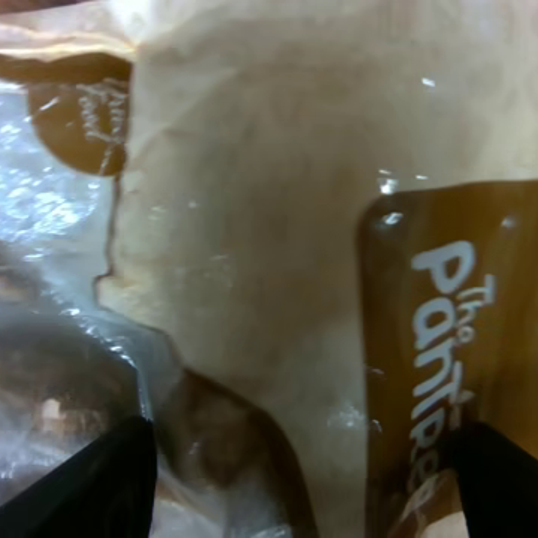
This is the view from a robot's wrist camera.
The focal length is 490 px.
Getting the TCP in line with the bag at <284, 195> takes zero centimetres left and five centimetres up.
